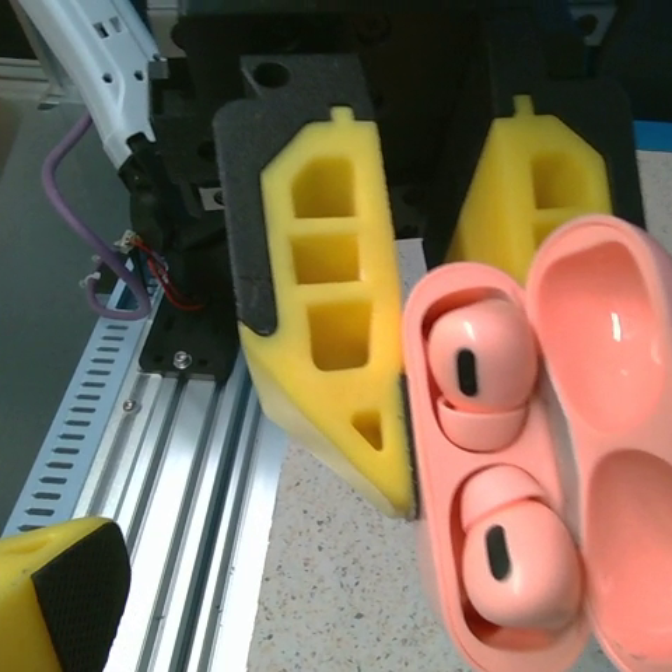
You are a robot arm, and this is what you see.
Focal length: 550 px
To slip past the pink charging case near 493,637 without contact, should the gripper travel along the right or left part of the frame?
Left.
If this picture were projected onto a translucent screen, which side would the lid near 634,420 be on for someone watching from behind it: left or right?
Left.
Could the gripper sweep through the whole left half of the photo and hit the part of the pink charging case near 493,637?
No.
